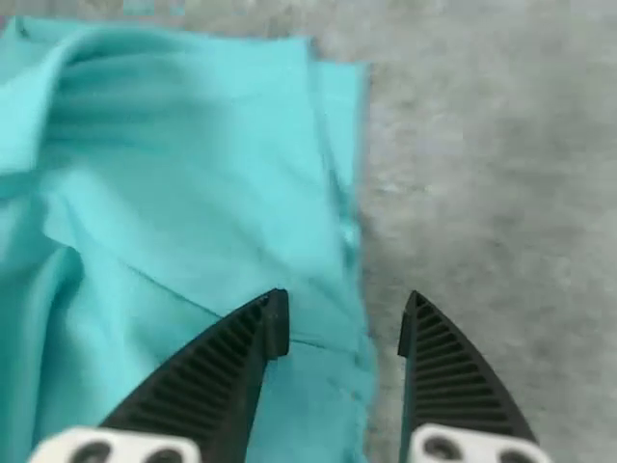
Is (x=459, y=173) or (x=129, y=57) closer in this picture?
(x=129, y=57)

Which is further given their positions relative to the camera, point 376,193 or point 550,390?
point 550,390

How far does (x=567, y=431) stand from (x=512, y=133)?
130mm

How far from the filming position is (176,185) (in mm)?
139

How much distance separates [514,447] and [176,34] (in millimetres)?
140

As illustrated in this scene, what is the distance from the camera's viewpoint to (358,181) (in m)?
0.153

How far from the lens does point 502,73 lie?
0.151m

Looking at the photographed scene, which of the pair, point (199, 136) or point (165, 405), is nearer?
point (165, 405)

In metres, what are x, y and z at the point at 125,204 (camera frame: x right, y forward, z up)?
(-0.060, 0.135, 0.008)

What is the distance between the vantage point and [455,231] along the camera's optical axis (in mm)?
161

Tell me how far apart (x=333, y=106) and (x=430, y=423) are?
0.338 ft

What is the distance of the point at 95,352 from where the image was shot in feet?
0.476

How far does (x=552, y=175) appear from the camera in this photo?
6.32 inches

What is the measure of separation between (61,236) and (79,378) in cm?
4.9

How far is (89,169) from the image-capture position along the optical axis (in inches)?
5.26

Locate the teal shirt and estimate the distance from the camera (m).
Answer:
[174, 193], 0.139 m

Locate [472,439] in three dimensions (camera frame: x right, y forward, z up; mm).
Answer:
(26, 74, -35)

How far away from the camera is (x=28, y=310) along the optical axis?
0.456 ft
